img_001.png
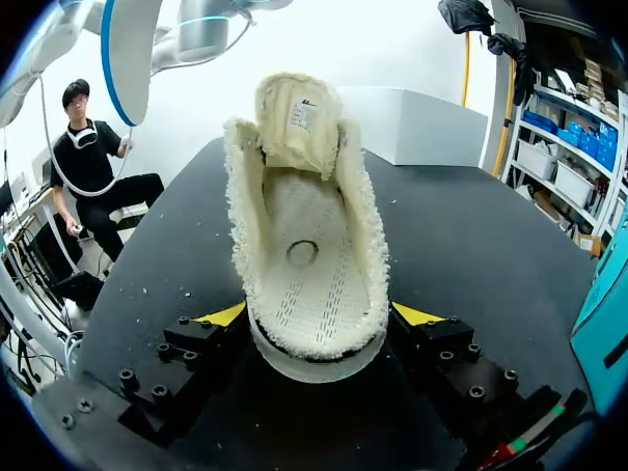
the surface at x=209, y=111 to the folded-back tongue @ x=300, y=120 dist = 59.0 inches
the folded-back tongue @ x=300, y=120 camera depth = 6.1 inches
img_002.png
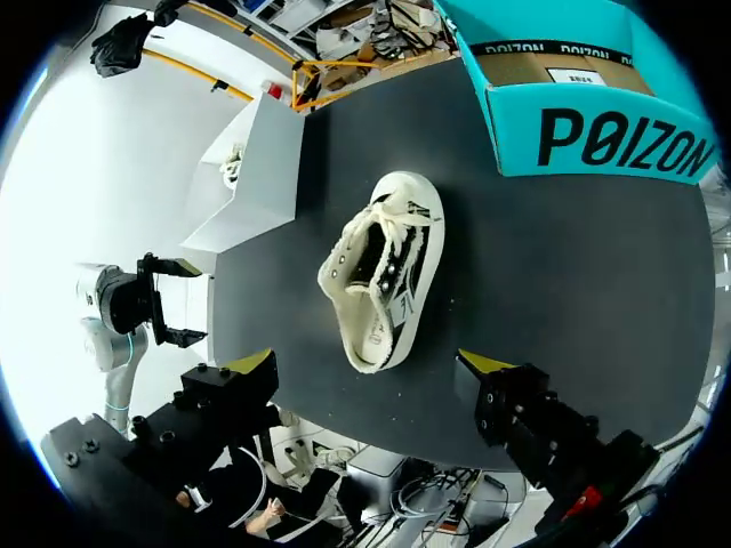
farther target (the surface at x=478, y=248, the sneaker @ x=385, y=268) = The surface at x=478, y=248
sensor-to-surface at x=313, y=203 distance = 17.1 inches
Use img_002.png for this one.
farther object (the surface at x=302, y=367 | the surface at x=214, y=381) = The surface at x=302, y=367
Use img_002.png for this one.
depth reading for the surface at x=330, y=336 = 14.7 inches
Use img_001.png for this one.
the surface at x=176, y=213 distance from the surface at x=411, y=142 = 15.2 inches
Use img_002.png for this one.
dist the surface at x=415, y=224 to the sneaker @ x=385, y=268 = 2.4 inches
